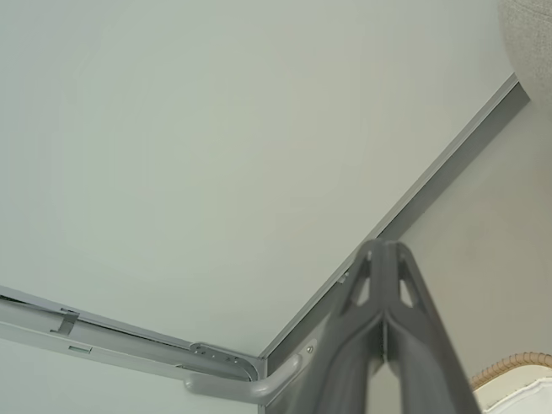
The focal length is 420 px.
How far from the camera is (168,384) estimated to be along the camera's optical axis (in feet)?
2.731

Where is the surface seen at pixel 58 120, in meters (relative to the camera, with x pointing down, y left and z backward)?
(-0.118, 0.294, -0.647)

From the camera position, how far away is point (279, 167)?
691 millimetres

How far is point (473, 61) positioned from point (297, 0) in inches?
10.70

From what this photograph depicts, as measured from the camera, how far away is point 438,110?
0.628m

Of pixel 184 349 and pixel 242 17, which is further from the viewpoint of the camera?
pixel 184 349

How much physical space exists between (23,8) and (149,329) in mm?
583

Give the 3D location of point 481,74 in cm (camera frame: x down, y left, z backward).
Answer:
(-20.7, -31.5, -59.3)

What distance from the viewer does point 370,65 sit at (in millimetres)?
594

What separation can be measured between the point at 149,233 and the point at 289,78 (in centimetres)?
35.7

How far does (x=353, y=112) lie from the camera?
0.635 meters

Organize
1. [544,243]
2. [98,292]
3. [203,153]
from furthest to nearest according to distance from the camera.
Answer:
[98,292] → [203,153] → [544,243]

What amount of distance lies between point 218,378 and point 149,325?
6.83 inches

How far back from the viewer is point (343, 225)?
2.478 ft

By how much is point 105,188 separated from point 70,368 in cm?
32.5

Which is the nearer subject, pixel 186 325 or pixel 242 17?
pixel 242 17

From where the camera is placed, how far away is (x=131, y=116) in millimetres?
645

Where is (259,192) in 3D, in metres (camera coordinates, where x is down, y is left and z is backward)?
(-0.024, 0.025, -0.717)

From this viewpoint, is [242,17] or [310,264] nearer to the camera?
[242,17]

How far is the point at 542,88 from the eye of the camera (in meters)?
0.295

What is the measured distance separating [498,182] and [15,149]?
0.750 meters

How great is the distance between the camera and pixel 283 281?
828 mm

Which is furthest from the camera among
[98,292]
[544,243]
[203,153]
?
[98,292]
